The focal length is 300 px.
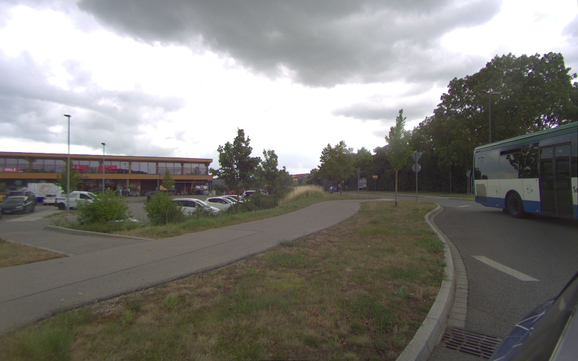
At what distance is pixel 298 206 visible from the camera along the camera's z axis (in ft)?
55.9

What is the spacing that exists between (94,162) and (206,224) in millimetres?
64818

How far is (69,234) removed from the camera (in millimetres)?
9245

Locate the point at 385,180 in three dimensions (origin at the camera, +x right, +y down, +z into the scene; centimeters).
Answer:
(2042, 75, 6078)

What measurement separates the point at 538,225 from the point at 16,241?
47.3 ft

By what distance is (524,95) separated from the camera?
3589 centimetres

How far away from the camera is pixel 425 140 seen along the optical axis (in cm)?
5446

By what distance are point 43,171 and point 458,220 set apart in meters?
72.0

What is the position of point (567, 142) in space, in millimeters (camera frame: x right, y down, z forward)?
(8240, -983, 8707)

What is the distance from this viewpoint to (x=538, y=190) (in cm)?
1004

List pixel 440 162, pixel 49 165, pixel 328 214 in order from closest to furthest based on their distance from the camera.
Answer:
pixel 328 214
pixel 440 162
pixel 49 165

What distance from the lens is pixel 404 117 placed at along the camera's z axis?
1684cm

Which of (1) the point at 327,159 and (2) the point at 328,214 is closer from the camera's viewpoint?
(2) the point at 328,214

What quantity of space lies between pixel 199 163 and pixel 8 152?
3433cm

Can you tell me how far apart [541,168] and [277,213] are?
9.71 metres

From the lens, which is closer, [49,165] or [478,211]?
[478,211]

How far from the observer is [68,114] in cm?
2569

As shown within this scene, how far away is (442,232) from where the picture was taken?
8.46 metres

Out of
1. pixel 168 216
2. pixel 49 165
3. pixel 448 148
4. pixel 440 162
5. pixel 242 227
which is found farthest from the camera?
pixel 49 165

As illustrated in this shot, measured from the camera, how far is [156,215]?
39.1 feet

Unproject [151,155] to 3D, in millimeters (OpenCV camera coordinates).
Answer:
(-28842, -4350, 64409)

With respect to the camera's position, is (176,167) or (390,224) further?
(176,167)

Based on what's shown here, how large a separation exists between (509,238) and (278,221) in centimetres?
656
